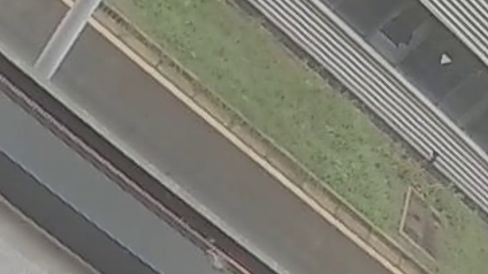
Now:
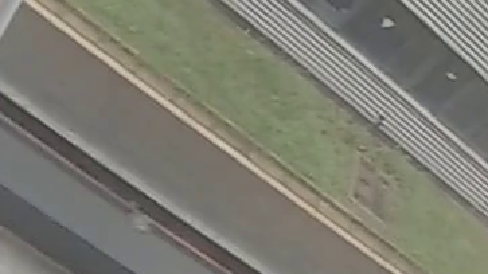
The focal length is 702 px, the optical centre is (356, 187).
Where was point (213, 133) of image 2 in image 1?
[270, 169]
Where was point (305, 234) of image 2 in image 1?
[359, 273]
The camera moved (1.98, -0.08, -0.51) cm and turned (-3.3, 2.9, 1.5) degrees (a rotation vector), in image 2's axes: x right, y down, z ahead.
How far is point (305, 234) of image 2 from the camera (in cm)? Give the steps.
Same point in image 1: (359, 273)
Lens distortion: small
With the camera's turn undone = (359, 273) rotated by (3.3, -2.9, -1.5) degrees = (325, 233)
Disparity in x = 325 - 305 = 20 px
Pixels from centre = 325 - 356 = -31 px
Depth = (focal length * move right - pixels from centre * move ahead) / disparity = (702 * 1.98 - (-31) * (-0.51)) / 20 = (1389.96 - 15.81) / 20 = 1374.15 / 20 = 68.7 cm
